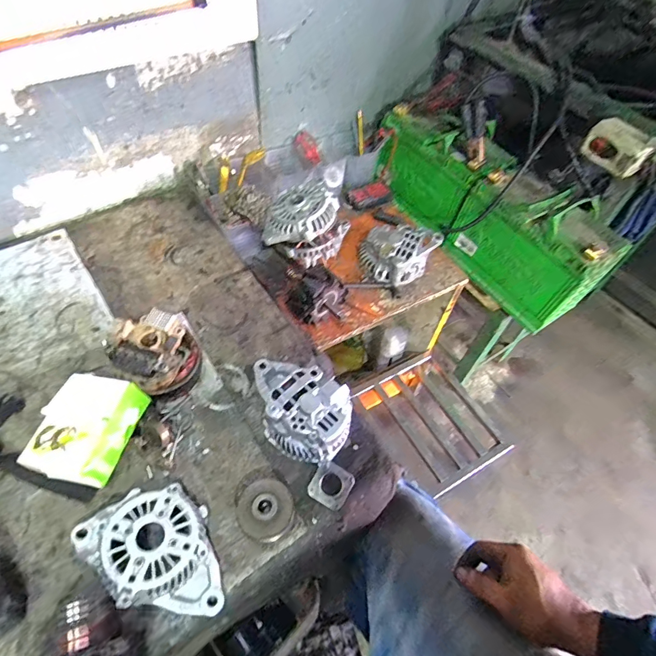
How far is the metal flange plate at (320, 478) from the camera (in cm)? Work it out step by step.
Opposite edges: (341, 467), (320, 504)
True span: about 5.5 cm
Span in pixels = sqrt((341 - 320)^2 + (504 - 467)^2) = 43 px
Focal length: about 420 px
Distance = focal length * true span / span in pixels = 420 * 5.5 / 43 = 53.7 cm
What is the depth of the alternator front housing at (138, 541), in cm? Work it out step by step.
Opposite edges: (73, 548), (214, 549)
True span: about 15.9 cm
Span in pixels = sqrt((214 - 73)^2 + (549 - 548)^2) = 141 px
Distance = focal length * true span / span in pixels = 420 * 15.9 / 141 = 47.4 cm
